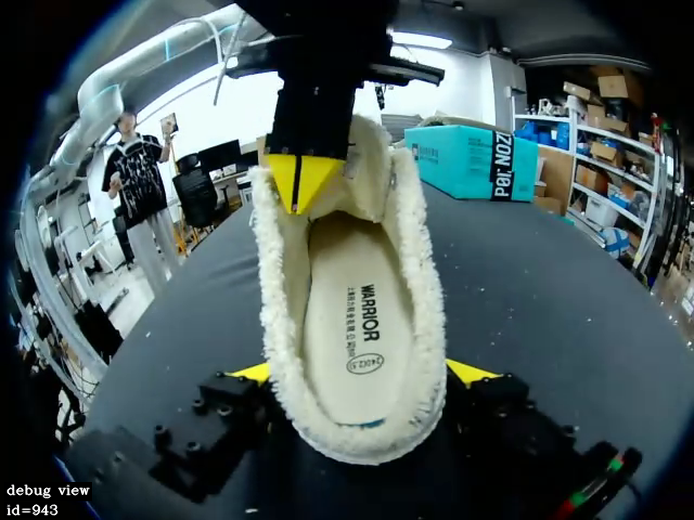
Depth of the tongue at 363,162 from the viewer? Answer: Seen from the camera, the tongue at 363,162 lies at a depth of 4.9 in.
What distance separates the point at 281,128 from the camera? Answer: In this image, the depth of the point at 281,128 is roughly 4.0 in.
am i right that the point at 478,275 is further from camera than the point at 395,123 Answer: no
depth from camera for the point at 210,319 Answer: Looking through the camera, the point at 210,319 is about 6.3 in away.
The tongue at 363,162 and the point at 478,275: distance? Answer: The Euclidean distance from the tongue at 363,162 to the point at 478,275 measures 5.5 in.
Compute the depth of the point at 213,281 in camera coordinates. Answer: From the viewpoint of this photo, the point at 213,281 is 8.3 in away.
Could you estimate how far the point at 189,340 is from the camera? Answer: The range from the camera to the point at 189,340 is 5.5 in.
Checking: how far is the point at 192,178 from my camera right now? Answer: The z-distance from the camera to the point at 192,178 is 66.7 in.
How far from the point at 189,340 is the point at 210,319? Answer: Between the point at 210,319 and the point at 189,340, the distance is 1.1 in.
